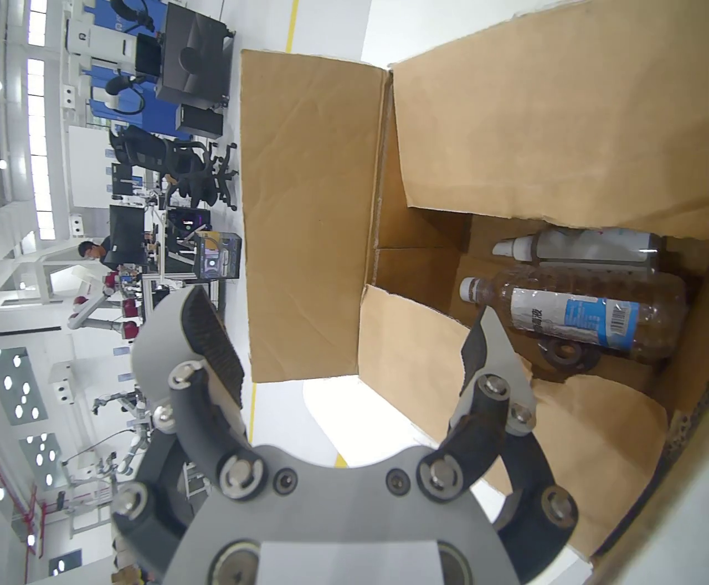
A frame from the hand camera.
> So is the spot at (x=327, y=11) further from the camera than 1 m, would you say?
Yes
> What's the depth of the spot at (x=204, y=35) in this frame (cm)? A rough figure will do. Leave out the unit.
251
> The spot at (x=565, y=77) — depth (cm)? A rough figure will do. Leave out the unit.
15
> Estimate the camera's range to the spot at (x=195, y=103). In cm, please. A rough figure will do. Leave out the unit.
287
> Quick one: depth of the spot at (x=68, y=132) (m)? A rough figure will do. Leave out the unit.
3.93
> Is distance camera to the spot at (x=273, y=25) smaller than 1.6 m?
No
